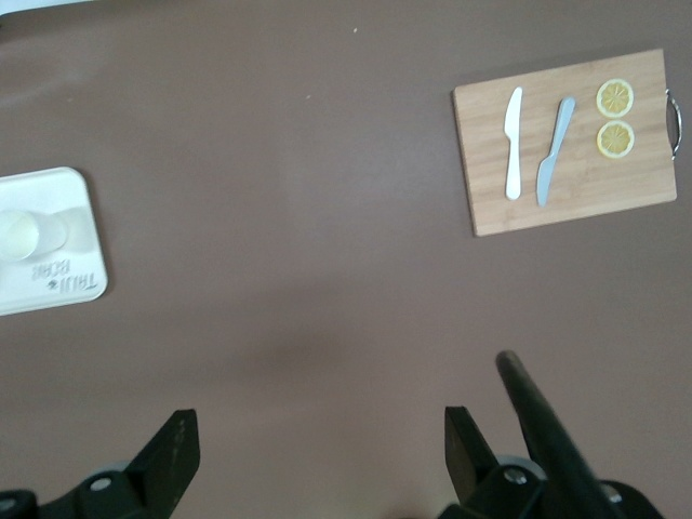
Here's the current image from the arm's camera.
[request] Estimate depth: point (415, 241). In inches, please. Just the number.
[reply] 27.1
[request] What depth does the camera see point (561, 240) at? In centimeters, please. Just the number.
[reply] 68.5
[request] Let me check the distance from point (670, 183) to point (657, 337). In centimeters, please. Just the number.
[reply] 25.8
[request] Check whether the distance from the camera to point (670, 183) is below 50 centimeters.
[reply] no
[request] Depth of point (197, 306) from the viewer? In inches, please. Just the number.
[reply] 27.7
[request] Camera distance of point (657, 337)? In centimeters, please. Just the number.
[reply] 70.2
